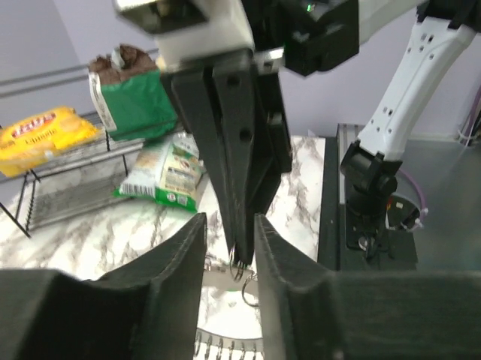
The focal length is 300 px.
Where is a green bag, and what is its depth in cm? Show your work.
Location: (131, 100)
Opposite edges: (117, 63), (146, 138)
Size in pixels = √((146 − 117)² + (138 − 63)²) = 80 px
Actual size ≈ 14.0 cm
Depth = focal length × actual size / size in pixels = 300 × 14.0 / 80 = 52.5 cm
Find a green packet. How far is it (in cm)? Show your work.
Location: (166, 174)
Opposite edges: (135, 161), (201, 175)
Size in pixels = √((201 − 135)² + (175 − 161)²) = 67 px
Actual size ≈ 13.8 cm
Depth = focal length × actual size / size in pixels = 300 × 13.8 / 67 = 61.8 cm
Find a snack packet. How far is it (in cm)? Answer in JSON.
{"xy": [34, 140], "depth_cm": 53.2}
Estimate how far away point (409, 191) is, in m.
0.606
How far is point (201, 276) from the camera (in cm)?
12.0
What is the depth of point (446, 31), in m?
0.367
